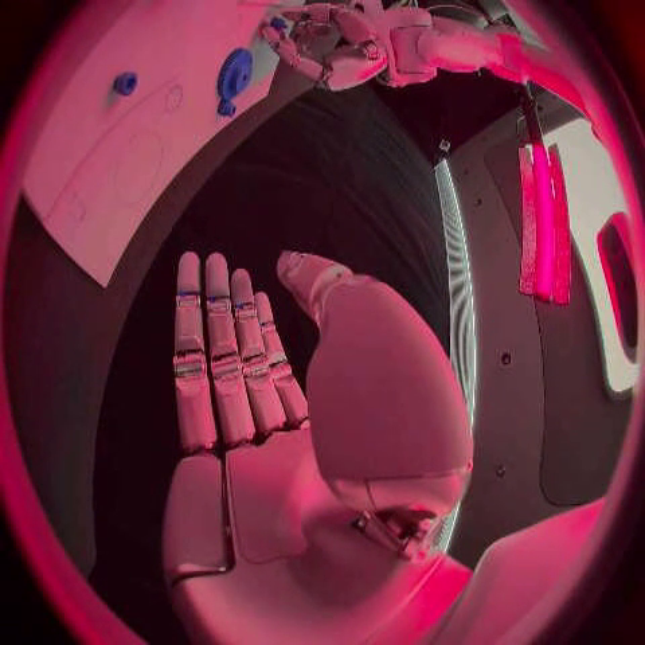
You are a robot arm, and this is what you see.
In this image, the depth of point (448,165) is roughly 200 centimetres.
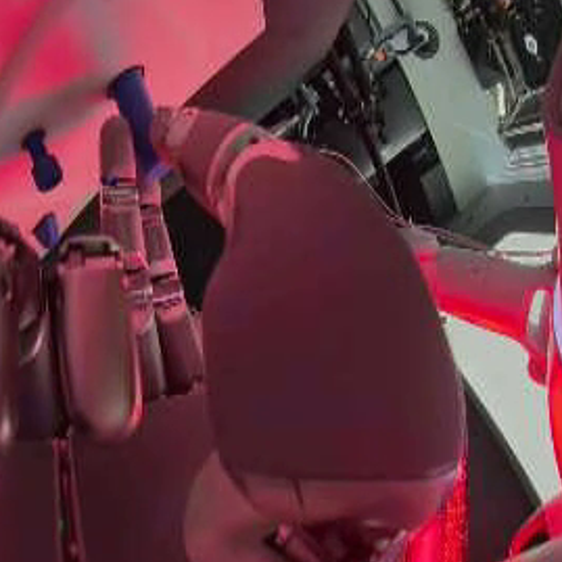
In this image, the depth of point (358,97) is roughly 53 centimetres.
